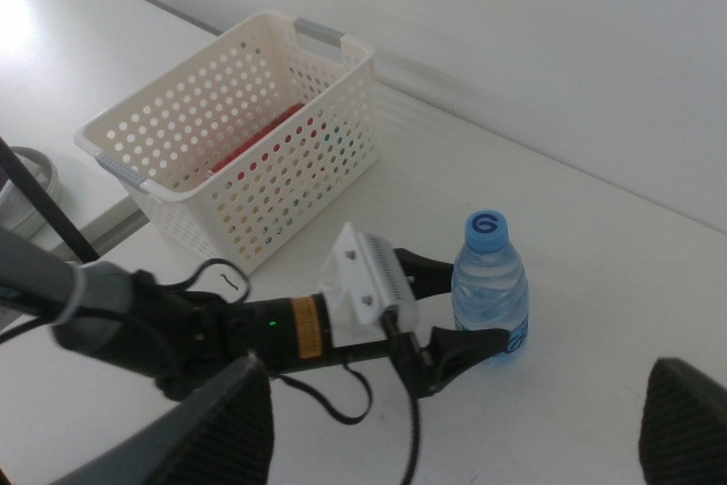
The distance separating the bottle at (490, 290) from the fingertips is 35.9 cm.
